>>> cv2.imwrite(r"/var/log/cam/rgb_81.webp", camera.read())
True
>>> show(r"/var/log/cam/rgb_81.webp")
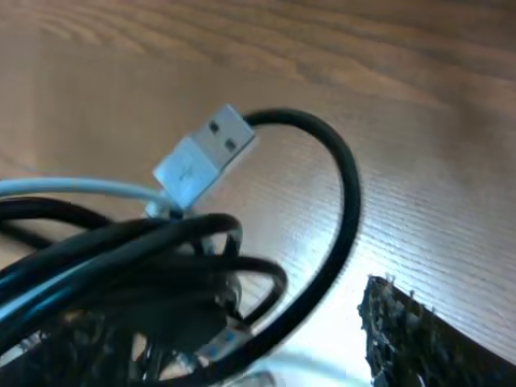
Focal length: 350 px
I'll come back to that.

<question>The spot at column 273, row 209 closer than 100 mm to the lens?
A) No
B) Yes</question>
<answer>A)</answer>
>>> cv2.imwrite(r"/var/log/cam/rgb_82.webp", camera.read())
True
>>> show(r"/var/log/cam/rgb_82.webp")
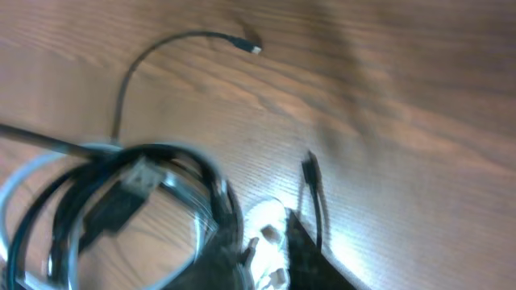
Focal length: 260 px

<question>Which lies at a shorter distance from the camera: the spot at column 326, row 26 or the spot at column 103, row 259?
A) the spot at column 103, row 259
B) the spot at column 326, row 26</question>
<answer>B)</answer>
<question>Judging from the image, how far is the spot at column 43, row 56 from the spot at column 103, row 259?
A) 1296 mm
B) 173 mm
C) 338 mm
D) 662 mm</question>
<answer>C)</answer>
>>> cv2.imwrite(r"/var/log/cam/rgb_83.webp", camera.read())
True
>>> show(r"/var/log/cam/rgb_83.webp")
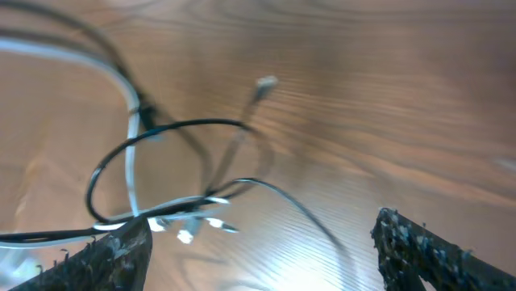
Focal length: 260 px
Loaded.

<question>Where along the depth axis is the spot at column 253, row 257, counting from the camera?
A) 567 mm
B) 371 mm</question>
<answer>B)</answer>
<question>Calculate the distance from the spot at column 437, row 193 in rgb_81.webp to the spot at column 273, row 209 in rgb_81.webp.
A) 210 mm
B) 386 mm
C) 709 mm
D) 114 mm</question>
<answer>D)</answer>
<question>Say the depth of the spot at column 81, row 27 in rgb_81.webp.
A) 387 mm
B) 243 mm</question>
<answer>A)</answer>
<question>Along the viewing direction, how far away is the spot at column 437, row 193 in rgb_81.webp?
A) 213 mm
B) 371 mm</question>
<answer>A)</answer>
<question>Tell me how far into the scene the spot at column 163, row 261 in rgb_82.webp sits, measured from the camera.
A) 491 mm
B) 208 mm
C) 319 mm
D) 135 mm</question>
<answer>C)</answer>
